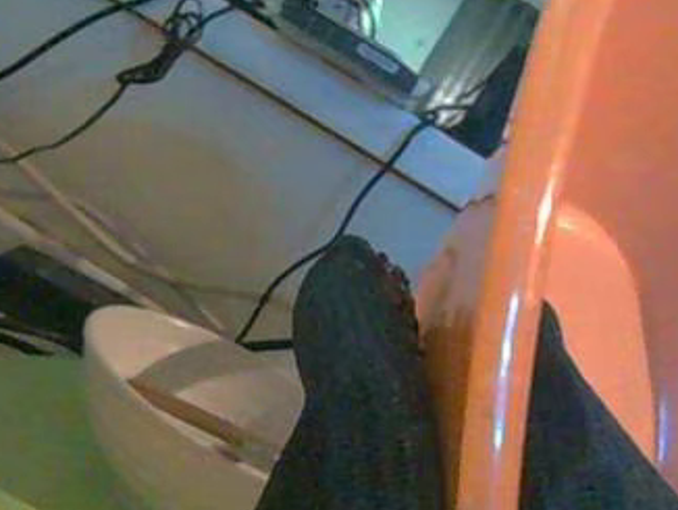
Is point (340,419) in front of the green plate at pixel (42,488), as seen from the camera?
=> Yes.
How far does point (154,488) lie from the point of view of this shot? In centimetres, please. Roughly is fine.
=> 33 centimetres.
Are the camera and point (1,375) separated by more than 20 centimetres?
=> Yes.
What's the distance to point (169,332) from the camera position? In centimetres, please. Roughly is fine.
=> 43 centimetres.
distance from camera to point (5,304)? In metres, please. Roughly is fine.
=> 0.49 metres.
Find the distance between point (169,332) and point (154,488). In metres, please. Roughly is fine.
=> 0.11 metres.
